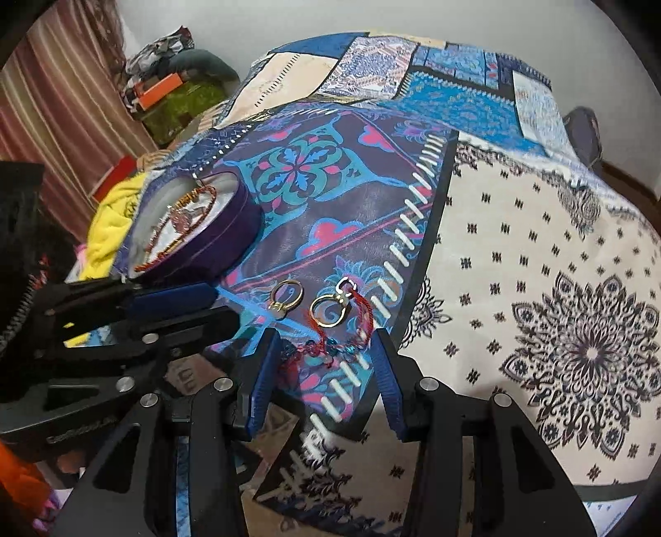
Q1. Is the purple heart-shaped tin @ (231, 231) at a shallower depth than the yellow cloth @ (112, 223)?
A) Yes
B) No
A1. A

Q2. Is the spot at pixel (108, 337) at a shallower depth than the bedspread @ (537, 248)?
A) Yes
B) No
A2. B

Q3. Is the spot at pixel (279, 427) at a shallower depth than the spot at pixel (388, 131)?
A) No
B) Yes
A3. B

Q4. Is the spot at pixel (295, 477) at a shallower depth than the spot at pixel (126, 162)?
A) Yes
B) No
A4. A

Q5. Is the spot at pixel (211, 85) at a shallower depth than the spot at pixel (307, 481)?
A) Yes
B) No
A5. B

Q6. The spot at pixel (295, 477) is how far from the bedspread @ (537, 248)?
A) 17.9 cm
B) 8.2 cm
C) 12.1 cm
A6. A

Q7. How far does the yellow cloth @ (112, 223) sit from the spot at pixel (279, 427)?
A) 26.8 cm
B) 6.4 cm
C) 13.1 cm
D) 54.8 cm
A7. D

